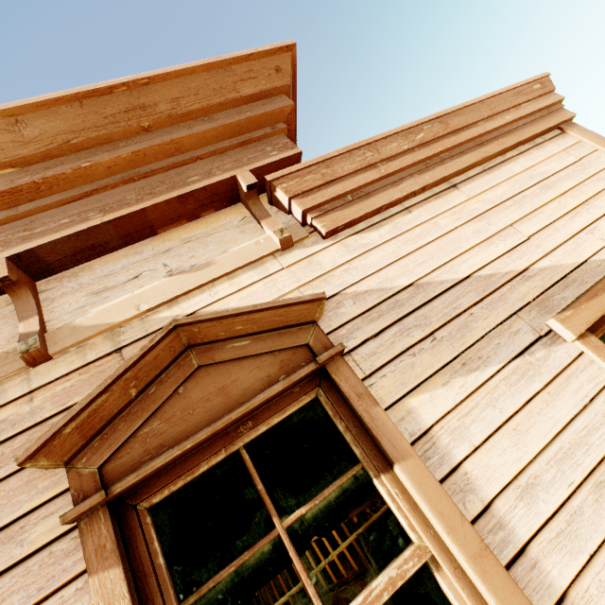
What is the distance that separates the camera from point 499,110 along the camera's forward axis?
103 inches

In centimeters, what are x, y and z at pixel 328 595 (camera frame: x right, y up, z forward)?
(56, -635, 656)

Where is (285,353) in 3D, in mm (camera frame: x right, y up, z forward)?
(-88, -255, 1525)

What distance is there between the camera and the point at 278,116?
218 cm

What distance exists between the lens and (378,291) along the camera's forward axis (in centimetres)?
175

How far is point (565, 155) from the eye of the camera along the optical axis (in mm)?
2521

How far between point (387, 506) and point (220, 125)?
7.77 feet

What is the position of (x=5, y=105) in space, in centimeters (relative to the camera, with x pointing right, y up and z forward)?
(-162, 107, 165)

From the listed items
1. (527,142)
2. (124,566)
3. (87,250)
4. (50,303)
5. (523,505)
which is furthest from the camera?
(527,142)

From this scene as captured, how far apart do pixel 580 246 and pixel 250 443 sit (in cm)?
237

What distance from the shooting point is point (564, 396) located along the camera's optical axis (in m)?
1.44

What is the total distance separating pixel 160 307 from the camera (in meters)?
1.66

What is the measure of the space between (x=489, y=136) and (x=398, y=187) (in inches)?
42.7

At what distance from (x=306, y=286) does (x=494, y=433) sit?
1145mm

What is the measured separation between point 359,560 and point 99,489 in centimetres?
833

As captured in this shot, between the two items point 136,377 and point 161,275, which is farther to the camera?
point 161,275

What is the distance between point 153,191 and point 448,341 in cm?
191

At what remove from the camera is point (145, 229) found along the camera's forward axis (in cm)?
188

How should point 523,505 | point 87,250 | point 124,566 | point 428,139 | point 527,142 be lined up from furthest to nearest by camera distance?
point 527,142, point 428,139, point 87,250, point 523,505, point 124,566

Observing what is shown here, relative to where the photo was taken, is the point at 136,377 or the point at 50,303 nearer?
the point at 136,377

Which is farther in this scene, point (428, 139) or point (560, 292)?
point (428, 139)

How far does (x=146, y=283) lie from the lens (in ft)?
5.74

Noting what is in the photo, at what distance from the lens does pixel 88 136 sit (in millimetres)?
1782
